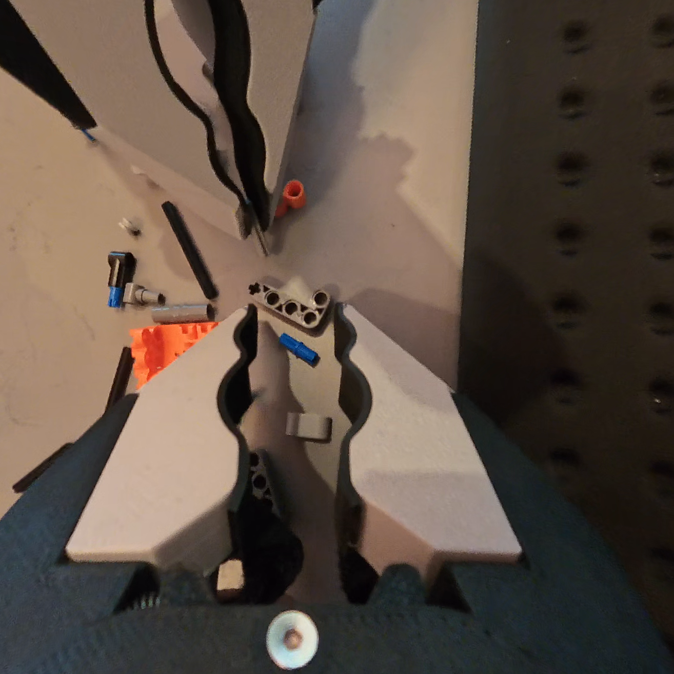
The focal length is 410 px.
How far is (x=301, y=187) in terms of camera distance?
0.158m

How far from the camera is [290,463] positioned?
14.9 centimetres

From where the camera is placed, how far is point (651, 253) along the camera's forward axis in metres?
0.128

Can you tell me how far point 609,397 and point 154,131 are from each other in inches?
5.39

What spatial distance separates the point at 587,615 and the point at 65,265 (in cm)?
20.6

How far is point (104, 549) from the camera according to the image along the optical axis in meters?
0.058

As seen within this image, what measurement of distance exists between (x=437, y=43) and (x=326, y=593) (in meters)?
0.208

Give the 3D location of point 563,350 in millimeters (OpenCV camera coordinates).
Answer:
(63, 4, 126)

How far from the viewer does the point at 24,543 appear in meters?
0.057

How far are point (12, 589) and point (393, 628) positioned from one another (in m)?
0.052

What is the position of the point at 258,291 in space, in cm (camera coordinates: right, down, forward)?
(-3.1, -1.7, 15.5)

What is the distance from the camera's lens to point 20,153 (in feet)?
0.609

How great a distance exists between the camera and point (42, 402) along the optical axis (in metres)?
0.164

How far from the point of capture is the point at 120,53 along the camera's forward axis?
8.1 centimetres

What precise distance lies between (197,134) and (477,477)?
0.099m

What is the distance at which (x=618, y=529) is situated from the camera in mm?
117

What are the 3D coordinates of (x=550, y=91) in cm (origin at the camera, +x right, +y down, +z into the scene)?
(6.4, -7.6, 13.9)
